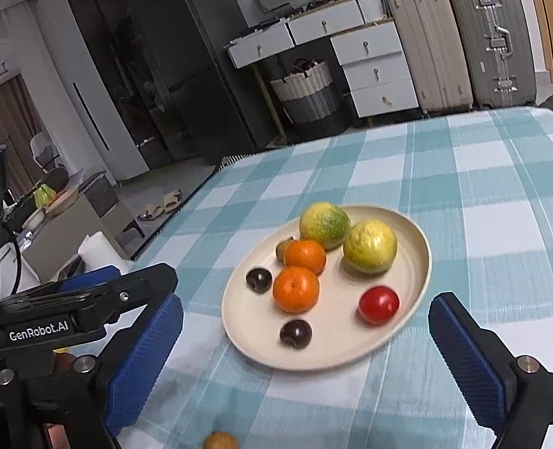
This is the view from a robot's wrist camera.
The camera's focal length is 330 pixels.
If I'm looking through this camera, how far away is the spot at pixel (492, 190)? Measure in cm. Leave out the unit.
30.3

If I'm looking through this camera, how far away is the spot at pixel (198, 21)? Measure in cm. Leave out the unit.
167.1

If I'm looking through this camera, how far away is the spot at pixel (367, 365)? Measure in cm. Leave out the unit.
22.0

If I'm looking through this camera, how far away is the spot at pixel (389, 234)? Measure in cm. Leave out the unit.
26.4

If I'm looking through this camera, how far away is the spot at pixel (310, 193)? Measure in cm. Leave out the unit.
46.6

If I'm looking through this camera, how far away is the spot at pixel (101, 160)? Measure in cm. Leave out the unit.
317.3

